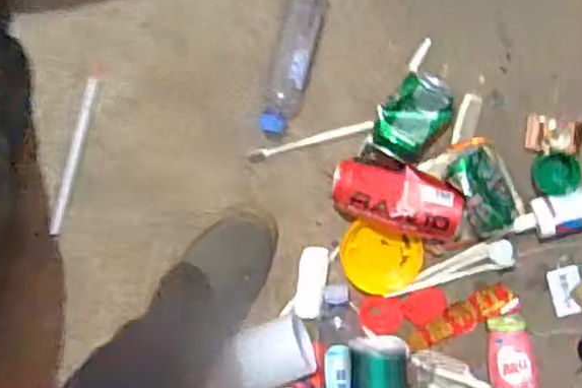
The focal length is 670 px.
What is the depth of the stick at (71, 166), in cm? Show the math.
Edge pixels: (95, 77), (52, 236)
Actual size ≈ 21.7 cm
Size in the image = √((95 − 52)² + (236 − 77)²) = 165 px
Depth = focal length × actual size / size in the image = 670 × 21.7 / 165 = 88.1 cm
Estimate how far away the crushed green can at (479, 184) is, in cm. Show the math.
Edge pixels: (463, 145), (503, 234)
Actual size ≈ 12.1 cm
Size in the image = √((503 − 463)² + (234 − 145)²) = 98 px
Depth = focal length × actual size / size in the image = 670 × 12.1 / 98 = 82.7 cm
